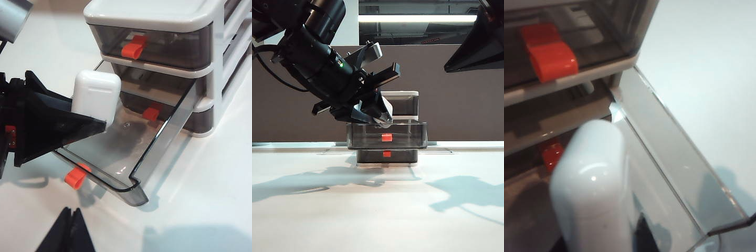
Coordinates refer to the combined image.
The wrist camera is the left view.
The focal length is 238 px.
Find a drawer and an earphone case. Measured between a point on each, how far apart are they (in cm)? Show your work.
Drawer: pixel (155, 147), depth ≈ 20.2 cm
Earphone case: pixel (95, 96), depth ≈ 21.4 cm
Gap in the image plane ≈ 6.8 cm
Depth gap = 21.4 − 20.2 = 1.2 cm
Distance = √(gap in the image plane² + depth gap²) = √(6.8² + 1.2²) = 6.9 cm
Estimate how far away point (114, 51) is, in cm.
26.3
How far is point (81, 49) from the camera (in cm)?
51.5
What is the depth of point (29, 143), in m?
0.200
